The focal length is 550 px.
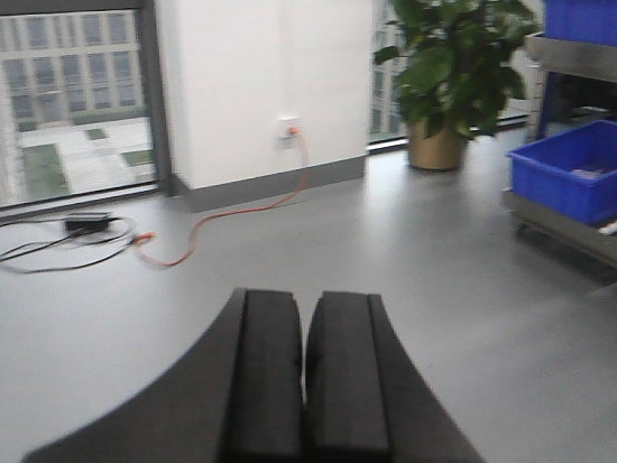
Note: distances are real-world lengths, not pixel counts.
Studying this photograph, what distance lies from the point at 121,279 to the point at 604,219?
5.629 ft

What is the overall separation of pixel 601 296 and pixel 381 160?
1454 mm

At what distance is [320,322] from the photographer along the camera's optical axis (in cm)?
11.7

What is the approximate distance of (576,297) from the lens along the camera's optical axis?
1808 millimetres

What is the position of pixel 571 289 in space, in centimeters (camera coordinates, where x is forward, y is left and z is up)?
(184.3, -84.6, -18.7)

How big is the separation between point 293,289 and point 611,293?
1.016 m

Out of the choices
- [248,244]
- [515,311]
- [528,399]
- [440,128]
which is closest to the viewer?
[528,399]

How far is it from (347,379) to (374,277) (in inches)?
73.41

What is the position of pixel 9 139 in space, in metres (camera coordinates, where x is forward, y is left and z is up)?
(2.430, 1.329, 0.409)

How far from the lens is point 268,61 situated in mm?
2419

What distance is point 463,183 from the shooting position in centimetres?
268.7

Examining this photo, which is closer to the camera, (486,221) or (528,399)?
(528,399)

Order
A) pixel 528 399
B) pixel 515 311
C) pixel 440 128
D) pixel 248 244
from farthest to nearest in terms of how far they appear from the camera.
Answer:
pixel 440 128 > pixel 248 244 > pixel 515 311 > pixel 528 399

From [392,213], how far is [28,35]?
67.22 inches

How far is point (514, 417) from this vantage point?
1.368 metres

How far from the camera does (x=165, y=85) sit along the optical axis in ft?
8.211

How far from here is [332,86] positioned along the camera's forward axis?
262.6 centimetres

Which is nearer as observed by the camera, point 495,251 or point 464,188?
point 495,251

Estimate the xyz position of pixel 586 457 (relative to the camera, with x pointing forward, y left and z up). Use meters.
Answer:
(1.261, -0.603, -0.492)

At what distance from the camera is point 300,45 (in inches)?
96.74

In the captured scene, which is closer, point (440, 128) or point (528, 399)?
point (528, 399)

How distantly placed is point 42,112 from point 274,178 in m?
1.087

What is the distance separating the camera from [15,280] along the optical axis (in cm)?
196.0
